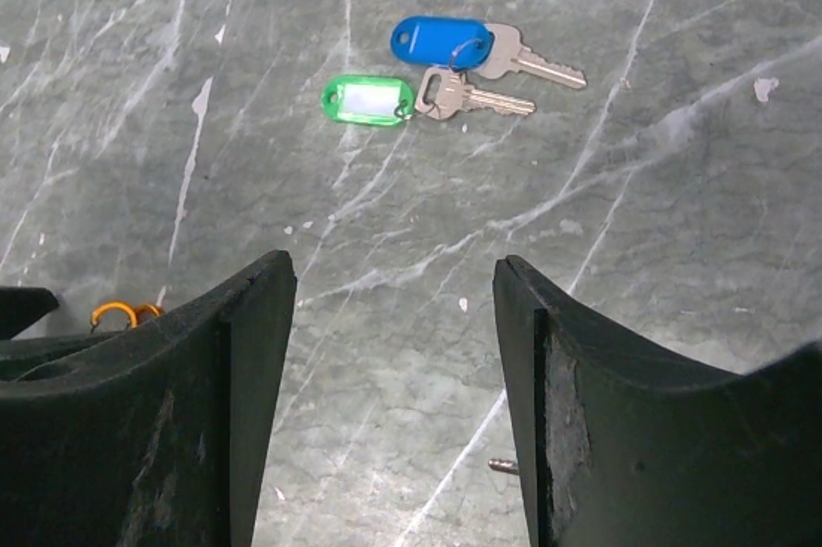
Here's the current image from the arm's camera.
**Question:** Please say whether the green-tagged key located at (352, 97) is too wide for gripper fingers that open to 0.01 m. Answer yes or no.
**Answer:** yes

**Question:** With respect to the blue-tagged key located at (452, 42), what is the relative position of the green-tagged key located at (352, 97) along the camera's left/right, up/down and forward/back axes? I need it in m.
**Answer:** 0.046 m left, then 0.021 m down, then 0.018 m forward

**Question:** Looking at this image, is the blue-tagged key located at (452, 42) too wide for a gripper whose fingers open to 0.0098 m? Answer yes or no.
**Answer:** yes

